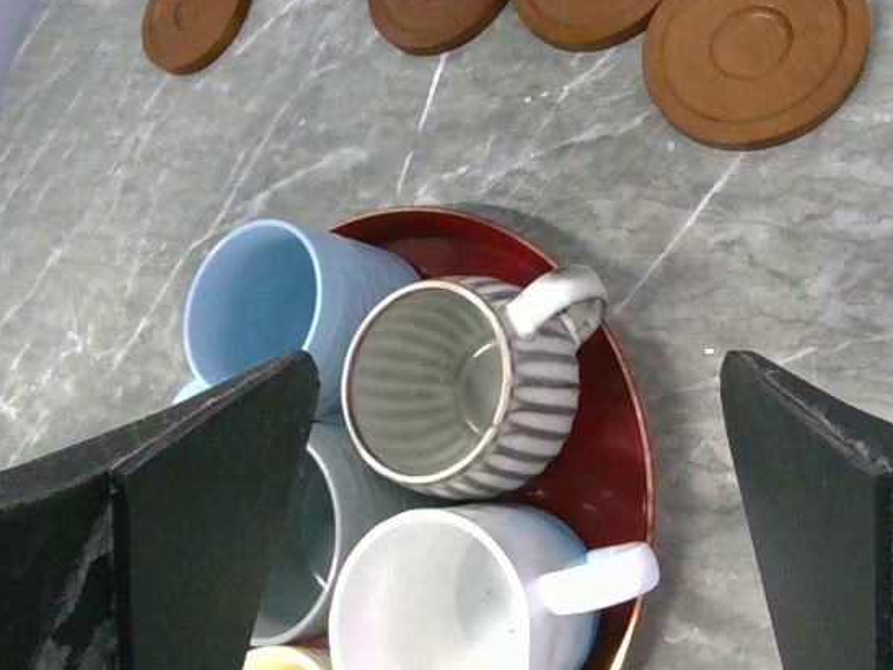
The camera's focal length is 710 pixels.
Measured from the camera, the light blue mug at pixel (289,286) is 38.0 centimetres away.
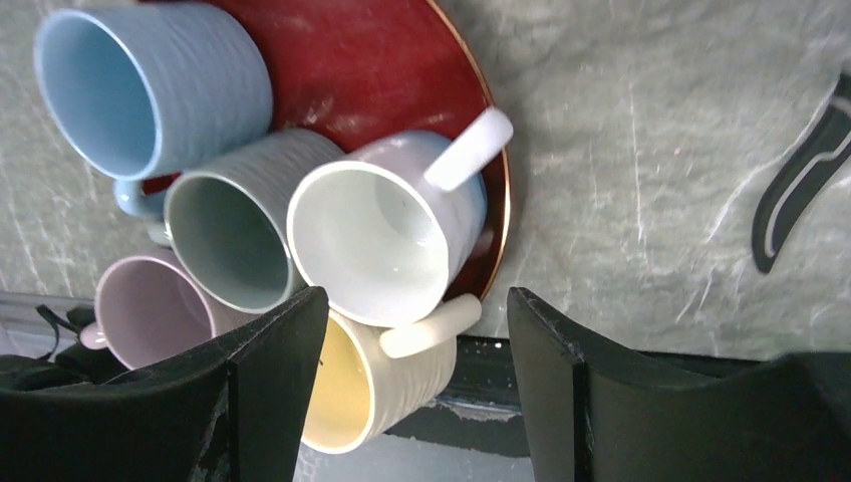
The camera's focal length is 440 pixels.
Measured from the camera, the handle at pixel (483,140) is 18.1 centimetres away.
